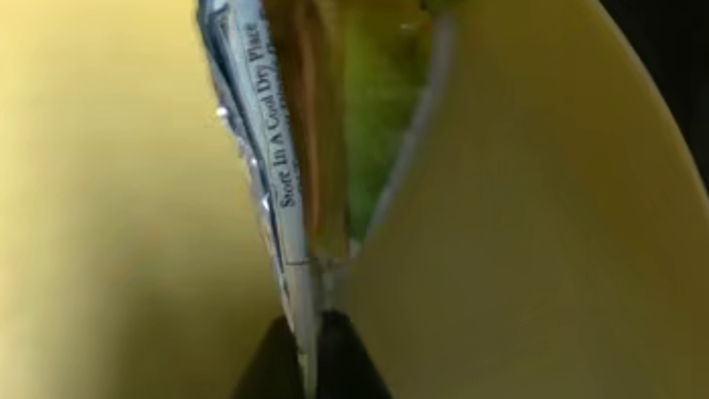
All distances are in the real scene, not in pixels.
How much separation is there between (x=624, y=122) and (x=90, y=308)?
85 mm

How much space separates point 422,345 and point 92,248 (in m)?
0.053

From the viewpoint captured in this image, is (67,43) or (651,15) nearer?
(67,43)

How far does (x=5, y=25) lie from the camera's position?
0.310 feet

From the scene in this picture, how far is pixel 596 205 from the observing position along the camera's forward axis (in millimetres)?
106

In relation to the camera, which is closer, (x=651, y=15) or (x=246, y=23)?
(x=246, y=23)

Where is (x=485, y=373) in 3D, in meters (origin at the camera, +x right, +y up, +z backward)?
(0.020, -0.027, -0.107)

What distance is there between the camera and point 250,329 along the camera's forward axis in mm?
102

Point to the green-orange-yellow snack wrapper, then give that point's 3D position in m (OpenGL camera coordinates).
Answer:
(312, 73), at (-0.006, 0.019, -0.100)

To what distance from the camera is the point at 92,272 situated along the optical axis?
97 mm

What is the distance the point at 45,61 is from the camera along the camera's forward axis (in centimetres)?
9.6

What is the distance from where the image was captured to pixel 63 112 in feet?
0.317

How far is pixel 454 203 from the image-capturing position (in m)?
0.109

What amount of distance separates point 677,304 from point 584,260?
1.4cm

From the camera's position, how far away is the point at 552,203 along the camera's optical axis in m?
0.107

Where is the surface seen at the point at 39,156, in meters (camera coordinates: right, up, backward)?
(-0.048, 0.006, -0.096)

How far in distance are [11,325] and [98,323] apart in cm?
1.2
